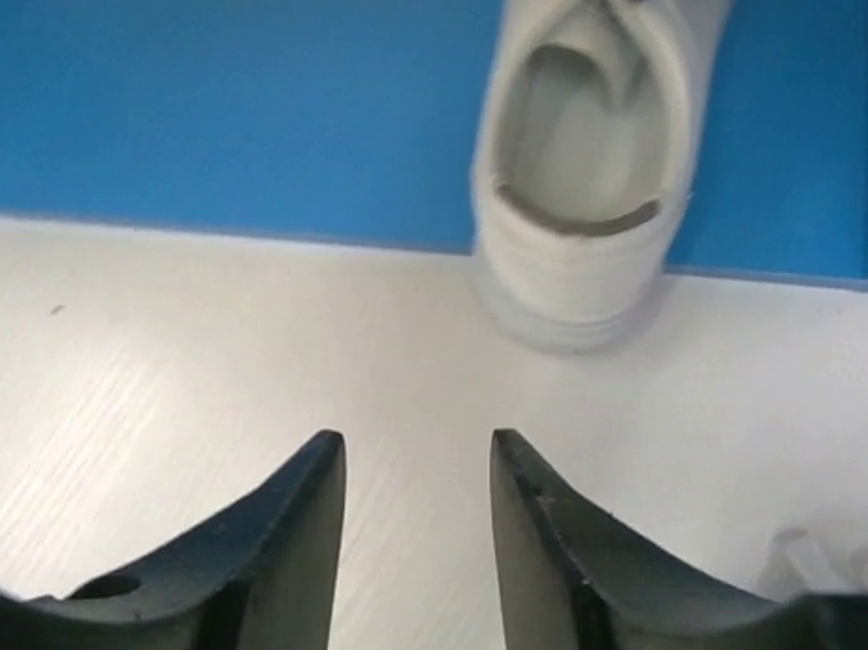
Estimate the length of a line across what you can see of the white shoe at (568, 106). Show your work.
Physical size ≈ 6.8 cm
Edge pixels: (488, 92), (699, 129)
Apparent size = sqrt((699 - 488)^2 + (129 - 92)^2) = 214 px
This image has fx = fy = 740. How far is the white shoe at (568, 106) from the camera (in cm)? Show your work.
Depth = focal length * physical size / apparent size = 740 * 6.8 / 214 = 23.5 cm
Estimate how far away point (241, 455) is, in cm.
30.3
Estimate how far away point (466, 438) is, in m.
0.29
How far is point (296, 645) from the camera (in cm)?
9.5
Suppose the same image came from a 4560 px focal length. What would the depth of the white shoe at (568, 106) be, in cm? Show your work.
Depth = focal length * physical size / apparent size = 4560 * 6.8 / 214 = 144.9 cm
